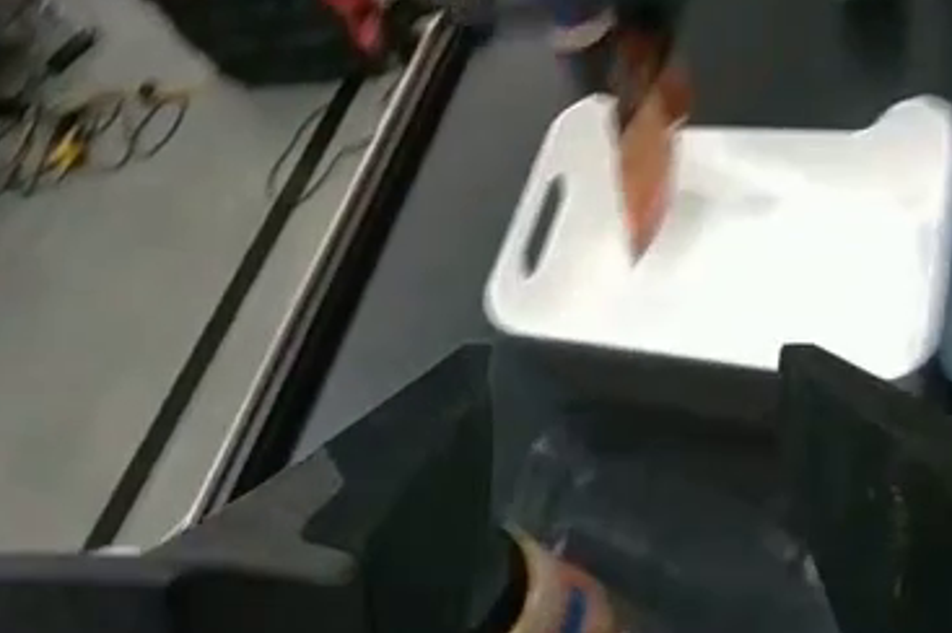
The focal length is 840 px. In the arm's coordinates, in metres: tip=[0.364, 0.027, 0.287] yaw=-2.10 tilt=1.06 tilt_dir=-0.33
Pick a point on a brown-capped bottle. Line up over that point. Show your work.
Brown-capped bottle: pixel (543, 608)
Going straight down, the gripper lands: below the image
Offset right in the image ≈ -0.095 m
Offset up in the image ≈ 0.031 m
Image right, in the arm's axes = (cos(yaw), sin(yaw)) = (cos(-2.10), sin(-2.10)) = (-0.505, -0.863)
Image up, in the arm's axes = (-sin(yaw), cos(yaw)) = (0.863, -0.505)
Move = offset right × image right + offset up × image up = -0.095 × (-0.505, -0.863) + 0.031 × (0.863, -0.505) = (0.075, 0.066) m
Goal = tip + move = (0.364, 0.027) + (0.075, 0.066) = (0.439, 0.093) m
Distance to move = √(0.075² + 0.066²) = 0.100 m
Already lined up (within 0.02 m)? 0.100 ≥ 0.02, so no
